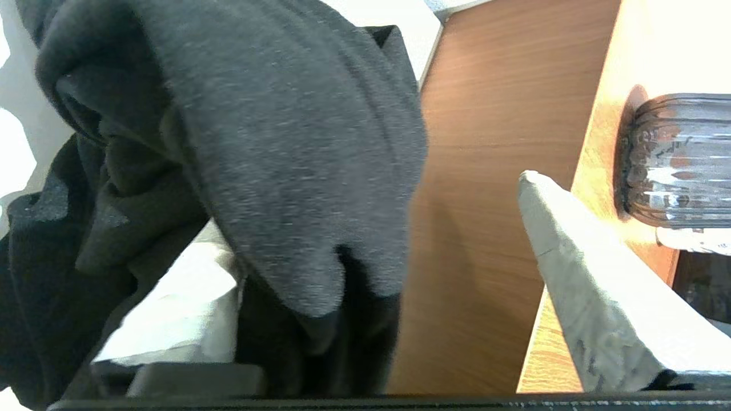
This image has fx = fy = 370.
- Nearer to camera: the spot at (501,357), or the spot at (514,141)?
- the spot at (501,357)
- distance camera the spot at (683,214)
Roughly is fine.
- about 240 mm
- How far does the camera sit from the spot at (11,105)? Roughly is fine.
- about 159 mm
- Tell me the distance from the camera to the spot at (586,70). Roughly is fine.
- about 224 mm
